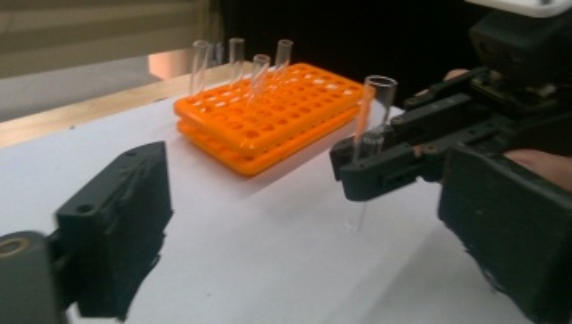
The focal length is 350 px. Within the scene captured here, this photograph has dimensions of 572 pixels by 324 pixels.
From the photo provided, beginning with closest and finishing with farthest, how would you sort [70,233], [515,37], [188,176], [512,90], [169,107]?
1. [70,233]
2. [515,37]
3. [512,90]
4. [188,176]
5. [169,107]

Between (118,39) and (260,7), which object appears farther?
(118,39)

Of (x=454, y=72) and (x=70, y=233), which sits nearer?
(x=70, y=233)

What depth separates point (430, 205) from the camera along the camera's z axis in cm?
36.2

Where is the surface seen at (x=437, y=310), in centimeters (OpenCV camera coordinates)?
(11.1, 10.9, 25.9)

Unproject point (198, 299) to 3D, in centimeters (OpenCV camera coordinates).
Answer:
(-6.1, 9.6, 23.9)

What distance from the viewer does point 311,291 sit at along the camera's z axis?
0.847ft

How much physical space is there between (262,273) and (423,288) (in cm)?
12.5

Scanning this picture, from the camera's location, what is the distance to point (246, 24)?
1.457 metres

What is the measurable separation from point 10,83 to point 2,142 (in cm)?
204.3

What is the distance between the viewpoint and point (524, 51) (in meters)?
0.166

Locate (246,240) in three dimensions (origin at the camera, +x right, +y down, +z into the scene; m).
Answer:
(-0.034, 0.066, 0.292)

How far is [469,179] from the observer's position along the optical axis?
8.9 centimetres

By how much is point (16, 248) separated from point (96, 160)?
12.99 inches

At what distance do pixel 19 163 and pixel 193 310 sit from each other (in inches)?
9.80

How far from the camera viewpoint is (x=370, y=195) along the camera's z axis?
0.191 m

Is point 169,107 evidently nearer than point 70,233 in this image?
No

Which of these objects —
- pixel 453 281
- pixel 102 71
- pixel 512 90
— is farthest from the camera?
pixel 102 71

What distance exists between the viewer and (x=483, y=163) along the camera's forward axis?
8.4cm

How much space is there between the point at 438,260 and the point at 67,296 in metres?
0.297

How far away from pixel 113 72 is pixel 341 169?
95.31 inches

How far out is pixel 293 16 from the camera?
1.359 metres

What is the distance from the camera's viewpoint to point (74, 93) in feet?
6.299
